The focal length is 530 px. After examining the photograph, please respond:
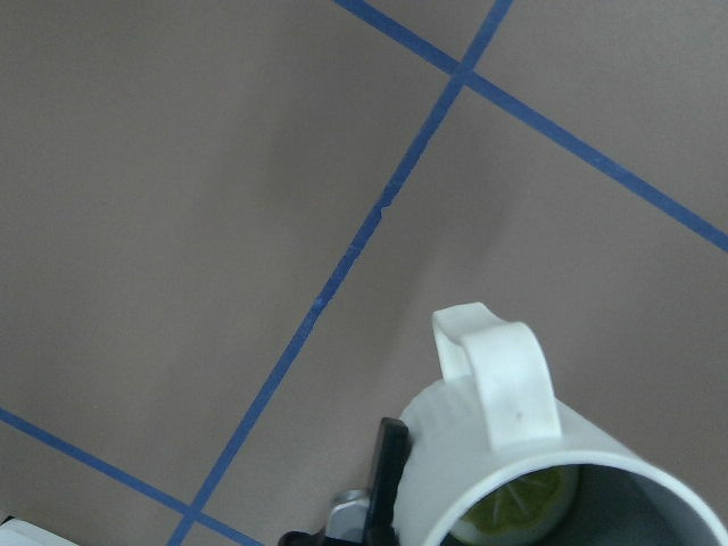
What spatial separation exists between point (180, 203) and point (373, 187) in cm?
13.6

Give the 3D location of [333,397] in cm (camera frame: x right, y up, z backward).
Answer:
(-2.3, -9.2, -40.2)

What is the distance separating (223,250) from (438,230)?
0.502ft

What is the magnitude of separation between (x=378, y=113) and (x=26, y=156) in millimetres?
245

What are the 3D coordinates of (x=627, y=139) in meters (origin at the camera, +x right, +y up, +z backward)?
(0.175, 0.091, -0.352)

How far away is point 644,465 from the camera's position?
15.7 cm

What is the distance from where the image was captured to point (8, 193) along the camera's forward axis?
37.2cm

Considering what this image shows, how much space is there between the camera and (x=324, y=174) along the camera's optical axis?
1.192ft

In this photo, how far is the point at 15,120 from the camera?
36.0 cm

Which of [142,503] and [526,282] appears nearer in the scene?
[526,282]

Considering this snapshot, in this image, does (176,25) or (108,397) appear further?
(108,397)

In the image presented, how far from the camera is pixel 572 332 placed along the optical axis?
38.5 cm

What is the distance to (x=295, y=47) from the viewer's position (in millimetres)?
344

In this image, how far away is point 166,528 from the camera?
0.434m

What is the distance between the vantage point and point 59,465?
0.423 metres

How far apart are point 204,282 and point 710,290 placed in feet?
1.187

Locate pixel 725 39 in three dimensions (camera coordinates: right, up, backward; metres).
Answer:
(0.231, 0.152, -0.336)

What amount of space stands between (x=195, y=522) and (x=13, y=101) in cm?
34.3

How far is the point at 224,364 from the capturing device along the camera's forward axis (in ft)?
1.307

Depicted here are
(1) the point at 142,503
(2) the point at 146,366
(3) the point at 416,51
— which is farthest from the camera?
(1) the point at 142,503

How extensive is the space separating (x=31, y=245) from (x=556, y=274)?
14.85 inches

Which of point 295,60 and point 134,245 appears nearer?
point 295,60

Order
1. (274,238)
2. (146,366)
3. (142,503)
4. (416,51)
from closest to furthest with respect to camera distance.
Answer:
1. (416,51)
2. (274,238)
3. (146,366)
4. (142,503)
